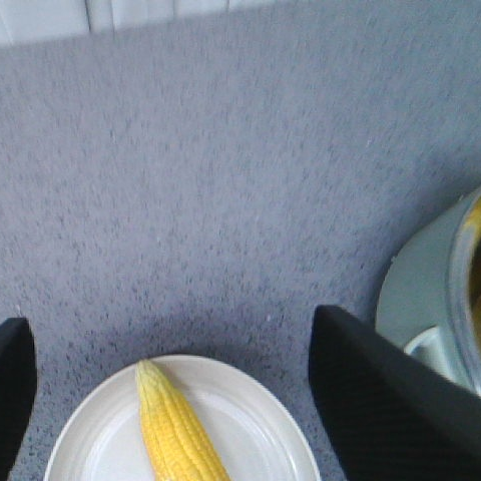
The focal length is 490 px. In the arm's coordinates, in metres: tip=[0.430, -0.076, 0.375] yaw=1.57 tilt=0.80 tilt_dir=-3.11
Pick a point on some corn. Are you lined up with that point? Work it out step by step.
Corn: pixel (182, 455)
Where the gripper would land if lowered vertically: (172, 406)
Error right in the picture ≈ 0.007 m
Error up in the picture ≈ -0.032 m
Picture right, in the arm's axes = (cos(yaw), sin(yaw)) = (cos(1.57), sin(1.57)) = (0.001, 1.000)
Picture up, in the arm's axes = (-sin(yaw), cos(yaw)) = (-1.000, 0.001)
Move = error right × picture right + error up × picture up = 0.007 × (0.001, 1.000) + (-0.032) × (-1.000, 0.001) = (0.032, 0.007) m
Goal = tip + move = (0.430, -0.076) + (0.032, 0.007) = (0.462, -0.069) m
Distance to move = √(0.032² + 0.007²) = 0.033 m
Lined up (within 0.02 m)? 0.033 ≥ 0.02, so no
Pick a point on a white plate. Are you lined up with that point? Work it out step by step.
White plate: pixel (258, 438)
Where the gripper would land if lowered vertically: (172, 406)
Error right in the picture ≈ 0.064 m
Error up in the picture ≈ -0.021 m
Picture right, in the arm's axes = (cos(yaw), sin(yaw)) = (cos(1.57), sin(1.57)) = (0.001, 1.000)
Picture up, in the arm's axes = (-sin(yaw), cos(yaw)) = (-1.000, 0.001)
Move = error right × picture right + error up × picture up = 0.064 × (0.001, 1.000) + (-0.021) × (-1.000, 0.001) = (0.021, 0.064) m
Goal = tip + move = (0.430, -0.076) + (0.021, 0.064) = (0.451, -0.012) m
Distance to move = √(0.021² + 0.064²) = 0.067 m
Lined up (within 0.02 m)? 0.067 ≥ 0.02, so no
